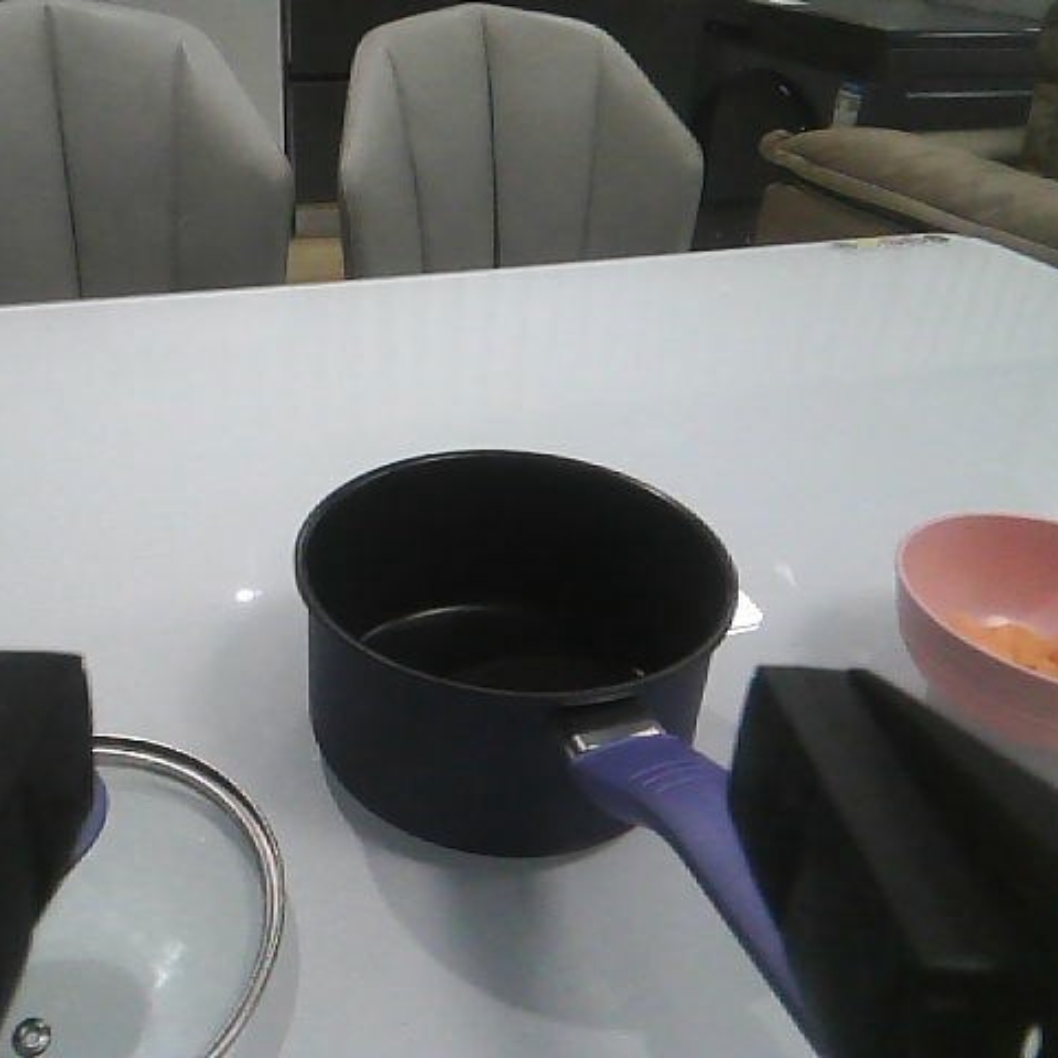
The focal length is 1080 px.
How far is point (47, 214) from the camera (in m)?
1.27
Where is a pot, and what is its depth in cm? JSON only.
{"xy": [521, 611], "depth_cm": 51.4}
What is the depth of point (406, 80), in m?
1.31
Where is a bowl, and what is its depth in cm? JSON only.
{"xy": [977, 571], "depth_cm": 51.2}
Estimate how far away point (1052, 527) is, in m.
0.51
